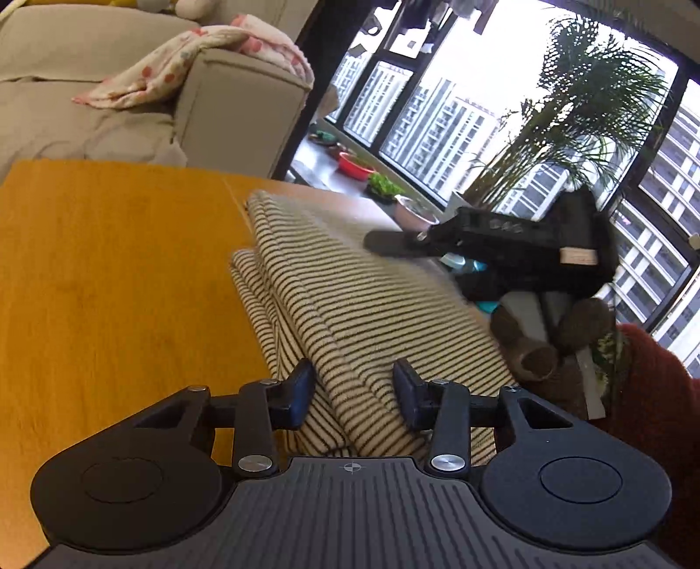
How far off is point column 469, row 89 from whoever took this picture? No need to be exact.

2.1 m.

distance point column 527, row 436 and point column 464, row 84
No need to be exact.

2.8 m.

Seen from the camera, which is farther off, point column 527, row 436 or point column 588, row 153?

Point column 588, row 153.

What distance separates point column 551, row 107 from the camera? No need to be exact.

1.4 m.

